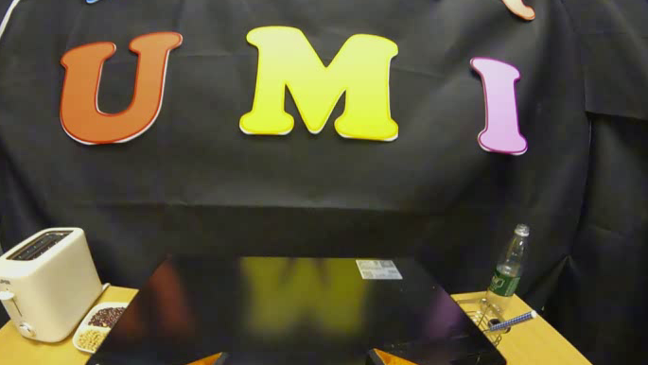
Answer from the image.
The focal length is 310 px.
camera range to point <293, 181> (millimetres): 621
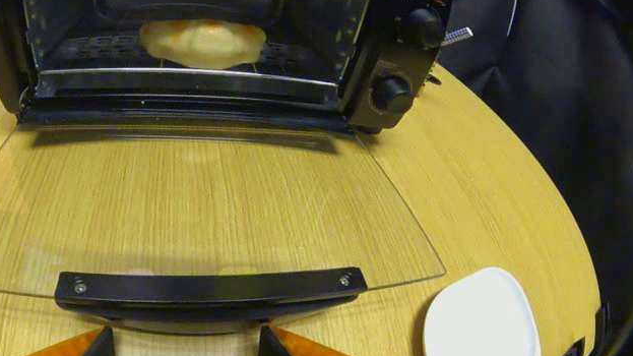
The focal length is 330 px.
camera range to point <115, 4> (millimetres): 283
